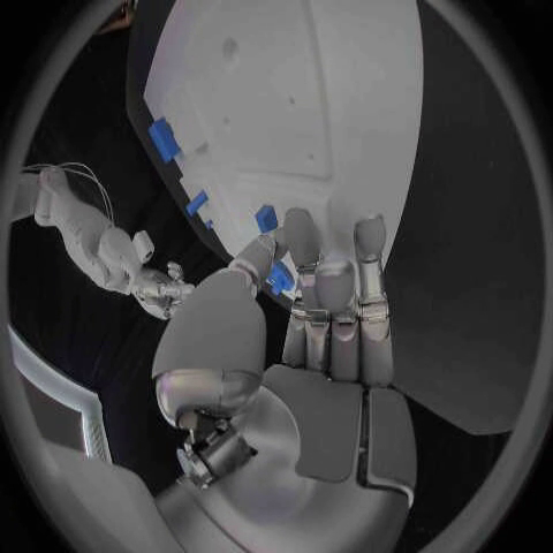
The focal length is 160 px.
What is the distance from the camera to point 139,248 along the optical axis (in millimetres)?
259

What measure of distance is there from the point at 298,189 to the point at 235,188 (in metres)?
0.097

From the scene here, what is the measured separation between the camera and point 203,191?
0.219 m

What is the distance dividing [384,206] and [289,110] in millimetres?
77

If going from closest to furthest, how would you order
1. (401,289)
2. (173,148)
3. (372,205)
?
(372,205) < (401,289) < (173,148)

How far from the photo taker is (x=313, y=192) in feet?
0.376

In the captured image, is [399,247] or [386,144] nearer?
[386,144]

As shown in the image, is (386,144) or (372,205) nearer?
(386,144)

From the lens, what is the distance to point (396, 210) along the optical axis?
7.8 cm

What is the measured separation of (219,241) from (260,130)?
36.7 centimetres

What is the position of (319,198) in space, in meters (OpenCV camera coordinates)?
(0.031, -0.048, 0.111)

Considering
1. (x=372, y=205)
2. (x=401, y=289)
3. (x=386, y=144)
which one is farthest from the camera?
(x=401, y=289)

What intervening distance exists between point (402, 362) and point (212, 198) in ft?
1.182

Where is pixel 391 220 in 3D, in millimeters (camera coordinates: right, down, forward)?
(74, -30, 85)

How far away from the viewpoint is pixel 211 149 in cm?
15.6

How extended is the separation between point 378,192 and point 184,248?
1243 mm

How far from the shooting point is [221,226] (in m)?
0.280

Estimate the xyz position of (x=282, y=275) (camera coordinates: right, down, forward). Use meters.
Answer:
(0.007, -0.002, 0.230)

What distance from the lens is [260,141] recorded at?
0.106 meters

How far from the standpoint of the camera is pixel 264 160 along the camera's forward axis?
11.7 centimetres

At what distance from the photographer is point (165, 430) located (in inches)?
21.60

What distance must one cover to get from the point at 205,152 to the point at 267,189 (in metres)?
0.114

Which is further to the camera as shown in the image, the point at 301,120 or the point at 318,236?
the point at 318,236
